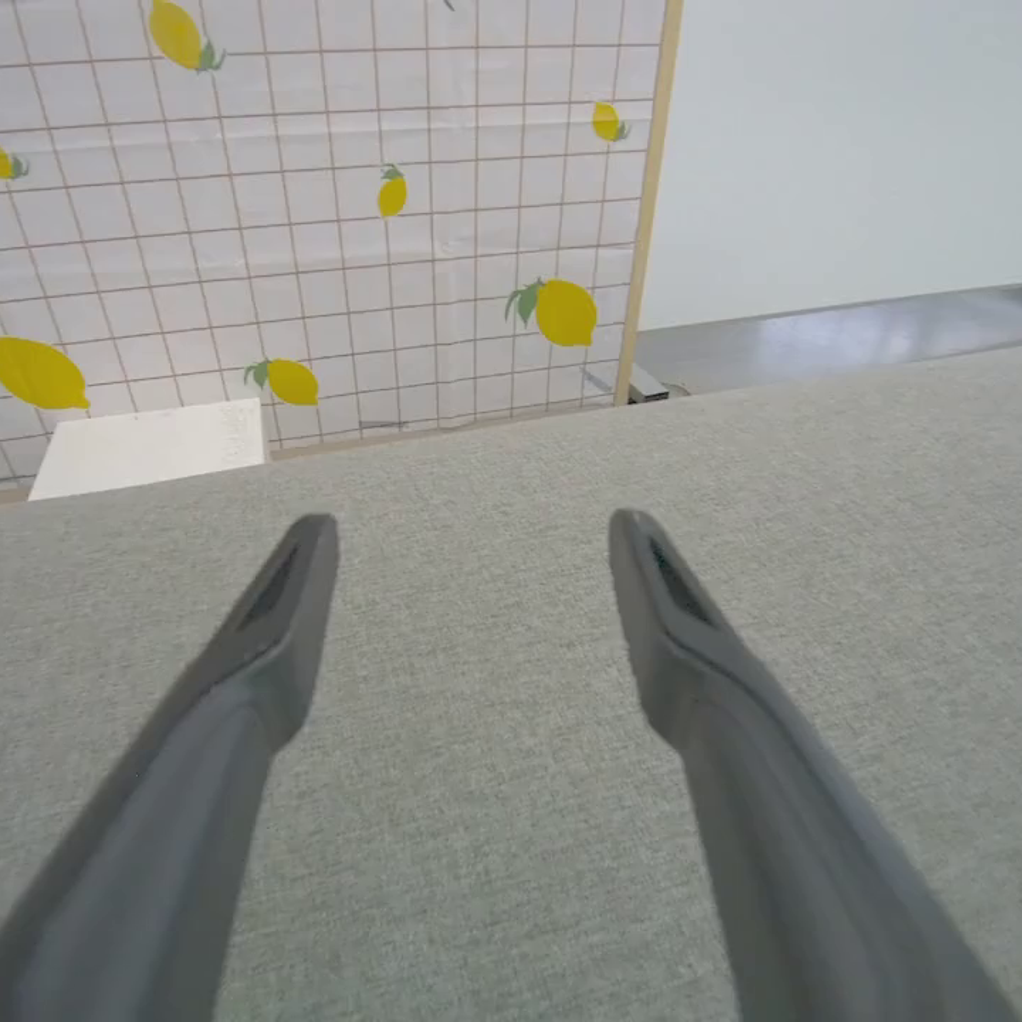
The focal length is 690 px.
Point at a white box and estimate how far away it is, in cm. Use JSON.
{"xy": [149, 447], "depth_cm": 71.7}
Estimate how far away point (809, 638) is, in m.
0.206
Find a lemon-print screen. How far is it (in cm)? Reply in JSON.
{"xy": [39, 212], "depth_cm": 63.2}
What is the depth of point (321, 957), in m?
0.141
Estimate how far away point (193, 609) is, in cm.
22.7
